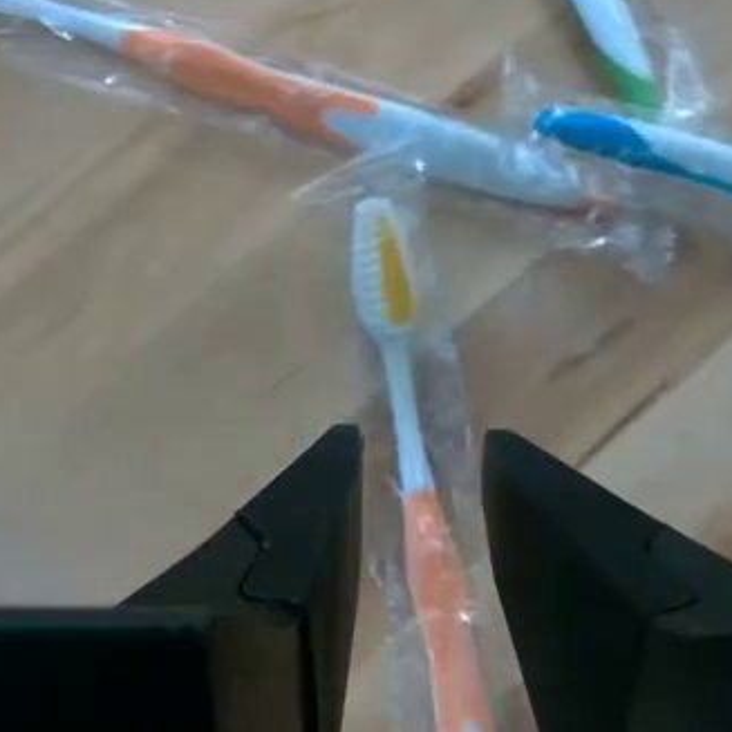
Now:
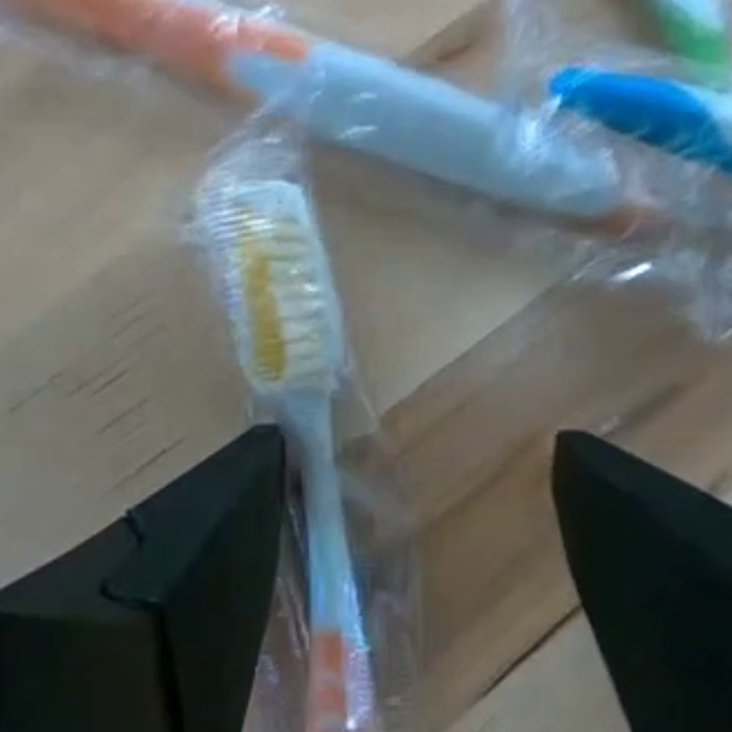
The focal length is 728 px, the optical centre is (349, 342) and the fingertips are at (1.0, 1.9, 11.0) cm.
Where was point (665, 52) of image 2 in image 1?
[610, 97]
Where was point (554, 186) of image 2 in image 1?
[538, 190]
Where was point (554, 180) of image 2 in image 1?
[538, 185]
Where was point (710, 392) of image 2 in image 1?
[654, 322]
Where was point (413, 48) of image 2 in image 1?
[443, 100]
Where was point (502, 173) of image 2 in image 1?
[505, 182]
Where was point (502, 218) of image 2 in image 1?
[507, 209]
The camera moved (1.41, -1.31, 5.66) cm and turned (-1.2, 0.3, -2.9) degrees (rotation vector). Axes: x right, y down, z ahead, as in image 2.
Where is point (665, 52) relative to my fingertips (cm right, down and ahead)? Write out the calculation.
Same point in image 1: (610, 97)
Lens distortion: small
With the camera's turn undone = (610, 97) rotated by (1.2, -0.3, 2.9) degrees = (620, 94)
Shift in x = 620 - 665 = -45 px
Pixels from centre = 620 - 349 = 271 px
Depth = (focal length * move right - pixels from centre * move ahead) / shift = (728 * 1.41 - 271 * 5.66) / (-45) = (1026.48 - 1533.86) / (-45) = -507.38 / (-45) = 11.3 cm
Right of the camera = (x - centre x) * depth / focal length = (665 - 349) * 11.3 / 728 = 4.9 cm
Down from the camera = (y - centre y) * depth / focal length = (52 - 342) * 11.3 / 728 = -4.5 cm
From the fingertips = (right, down, depth) - fingertips = (4.9, -4.5, 11.3) - (1.0, 1.9, 11.0) = (3.9, -6.4, 0.3) cm
Is that point where the fingertips would close? no
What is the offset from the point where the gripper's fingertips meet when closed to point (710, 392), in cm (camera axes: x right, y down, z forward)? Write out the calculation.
Same point in image 1: (654, 322)
Lens distortion: small
With the camera's turn undone = (654, 322) rotated by (1.2, -0.3, 2.9) degrees = (651, 322)
Shift in y = 322 - 392 = -70 px
Pixels from centre = 322 - 342 = -20 px
Depth = (focal length * move down - pixels from centre * move ahead) / shift = (728 * (-1.31) - (-20) * 5.66) / (-70) = (-953.68 - (-113.2)) / (-70) = -840.48 / (-70) = 12.0 cm
Right of the camera = (x - centre x) * depth / focal length = (710 - 349) * 12.0 / 728 = 6.0 cm
Down from the camera = (y - centre y) * depth / focal length = (392 - 342) * 12.0 / 728 = 0.8 cm
From the fingertips = (right, down, depth) - fingertips = (6.0, 0.8, 12.0) - (1.0, 1.9, 11.0) = (5.0, -1.1, 1.0) cm
Is that point where the fingertips would close? maybe
